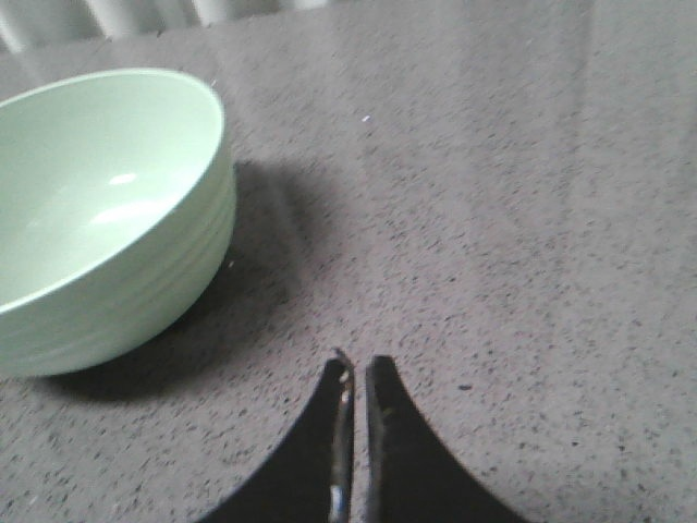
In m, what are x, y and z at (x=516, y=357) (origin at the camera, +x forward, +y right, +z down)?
(0.248, 0.076, 0.050)

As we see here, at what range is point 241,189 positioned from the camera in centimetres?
38.4

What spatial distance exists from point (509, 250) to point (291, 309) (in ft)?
0.410

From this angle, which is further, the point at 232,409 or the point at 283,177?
the point at 283,177

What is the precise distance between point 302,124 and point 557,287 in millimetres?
246

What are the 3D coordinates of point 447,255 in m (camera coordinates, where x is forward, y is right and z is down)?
(0.301, 0.053, 0.003)

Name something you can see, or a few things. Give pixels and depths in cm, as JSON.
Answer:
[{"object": "green bowl", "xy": [104, 208], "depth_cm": 35.9}]

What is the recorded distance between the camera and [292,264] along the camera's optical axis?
0.320 metres

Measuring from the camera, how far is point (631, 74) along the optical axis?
1.281 ft

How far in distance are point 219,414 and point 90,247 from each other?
6.47 inches

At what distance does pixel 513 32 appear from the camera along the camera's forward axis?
47.1cm

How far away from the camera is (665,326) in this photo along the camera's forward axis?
0.807 feet

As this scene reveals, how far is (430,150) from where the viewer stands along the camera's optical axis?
0.373 metres

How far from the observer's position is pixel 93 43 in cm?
65.4

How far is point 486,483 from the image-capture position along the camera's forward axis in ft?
0.698

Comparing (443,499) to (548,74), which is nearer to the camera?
(443,499)

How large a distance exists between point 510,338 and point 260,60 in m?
0.394

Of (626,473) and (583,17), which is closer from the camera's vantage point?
(626,473)
